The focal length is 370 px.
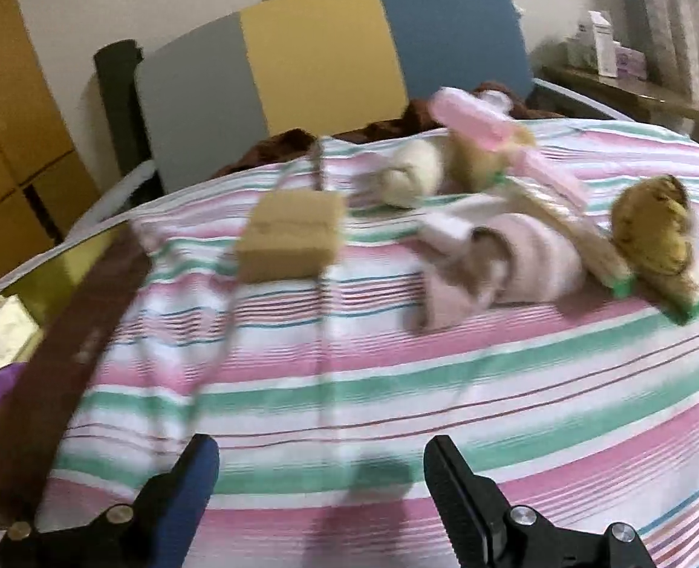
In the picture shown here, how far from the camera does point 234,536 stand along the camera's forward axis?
0.116 m

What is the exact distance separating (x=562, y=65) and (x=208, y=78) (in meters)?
1.212

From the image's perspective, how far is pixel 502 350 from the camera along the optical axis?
0.557ft

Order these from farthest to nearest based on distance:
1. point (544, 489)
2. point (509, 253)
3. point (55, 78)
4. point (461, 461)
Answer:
1. point (55, 78)
2. point (509, 253)
3. point (544, 489)
4. point (461, 461)

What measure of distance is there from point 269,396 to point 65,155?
1.586 metres

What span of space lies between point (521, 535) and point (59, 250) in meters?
0.743

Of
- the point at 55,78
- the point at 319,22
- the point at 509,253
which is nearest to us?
the point at 509,253

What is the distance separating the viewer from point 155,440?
0.165 meters

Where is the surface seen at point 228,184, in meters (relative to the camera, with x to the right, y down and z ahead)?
(-0.154, -0.134, 0.460)

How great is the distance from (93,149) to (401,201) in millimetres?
1537

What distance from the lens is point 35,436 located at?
0.485 ft

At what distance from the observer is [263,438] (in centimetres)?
15.0

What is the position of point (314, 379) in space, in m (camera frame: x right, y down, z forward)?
(-0.017, 0.045, 0.173)

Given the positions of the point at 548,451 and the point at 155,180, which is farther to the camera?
the point at 155,180

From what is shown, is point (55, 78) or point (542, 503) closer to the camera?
point (542, 503)

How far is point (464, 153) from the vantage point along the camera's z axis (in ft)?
0.975

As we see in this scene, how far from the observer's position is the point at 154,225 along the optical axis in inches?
15.61

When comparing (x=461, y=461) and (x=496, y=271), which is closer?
(x=461, y=461)

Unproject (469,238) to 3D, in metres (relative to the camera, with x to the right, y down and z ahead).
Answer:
(0.068, -0.027, 0.203)

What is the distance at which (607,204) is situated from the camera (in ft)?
0.892

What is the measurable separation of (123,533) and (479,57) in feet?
3.621

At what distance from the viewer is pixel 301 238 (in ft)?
0.741

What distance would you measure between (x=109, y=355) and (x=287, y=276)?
0.472 feet
